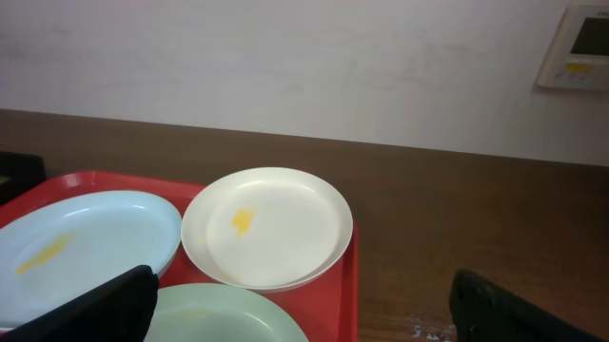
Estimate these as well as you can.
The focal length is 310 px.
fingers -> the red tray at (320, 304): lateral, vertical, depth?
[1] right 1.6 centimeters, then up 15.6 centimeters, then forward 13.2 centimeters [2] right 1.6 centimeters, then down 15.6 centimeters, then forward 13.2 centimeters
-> 2
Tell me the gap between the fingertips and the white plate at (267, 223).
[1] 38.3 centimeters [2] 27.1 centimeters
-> 2
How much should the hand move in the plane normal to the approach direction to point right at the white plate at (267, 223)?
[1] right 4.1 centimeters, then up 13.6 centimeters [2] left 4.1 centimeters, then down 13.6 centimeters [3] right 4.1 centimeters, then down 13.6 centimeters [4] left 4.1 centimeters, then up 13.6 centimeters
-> 2
